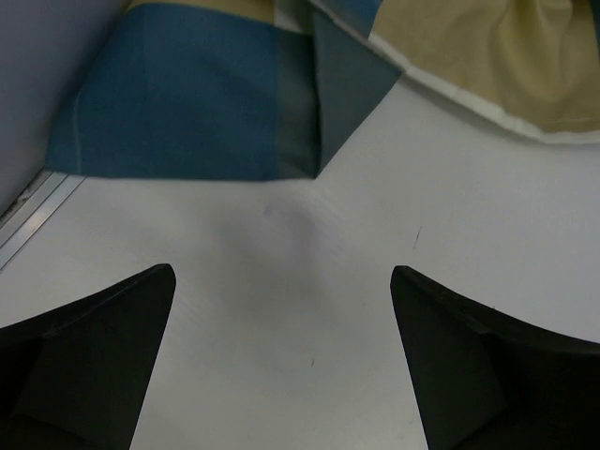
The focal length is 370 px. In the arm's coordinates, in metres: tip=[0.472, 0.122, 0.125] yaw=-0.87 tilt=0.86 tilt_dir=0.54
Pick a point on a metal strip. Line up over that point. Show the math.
Metal strip: at (28, 220)
Going straight down, the gripper lands at: (260, 250)
Offset right in the image ≈ -0.148 m
Offset up in the image ≈ 0.020 m
Image right, in the arm's axes = (cos(yaw), sin(yaw)) = (cos(-0.87), sin(-0.87)) = (0.645, -0.764)
Image up, in the arm's axes = (-sin(yaw), cos(yaw)) = (0.764, 0.645)
Move = offset right · image right + offset up · image up = -0.148 · (0.645, -0.764) + 0.020 · (0.764, 0.645) = (-0.080, 0.126) m
Target = tip + move = (0.472, 0.122) + (-0.080, 0.126) = (0.392, 0.248) m
Length of the move = √((-0.080)² + 0.126²) = 0.149 m
Lined up before moving (within 0.02 m)? 0.149 ≥ 0.02, so no
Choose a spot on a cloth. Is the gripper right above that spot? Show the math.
Cloth: at (187, 94)
Going straight down, the gripper lands at: (260, 250)
Offset right in the image ≈ -0.045 m
Offset up in the image ≈ 0.096 m
Image right, in the arm's axes = (cos(yaw), sin(yaw)) = (cos(-0.87), sin(-0.87)) = (0.645, -0.764)
Image up, in the arm's axes = (-sin(yaw), cos(yaw)) = (0.764, 0.645)
Move = offset right · image right + offset up · image up = -0.045 · (0.645, -0.764) + 0.096 · (0.764, 0.645) = (0.044, 0.096) m
Target = tip + move = (0.472, 0.122) + (0.044, 0.096) = (0.516, 0.218) m
Length of the move = √(0.044² + 0.096²) = 0.106 m
Lined up (within 0.02 m)? 0.106 ≥ 0.02, so no
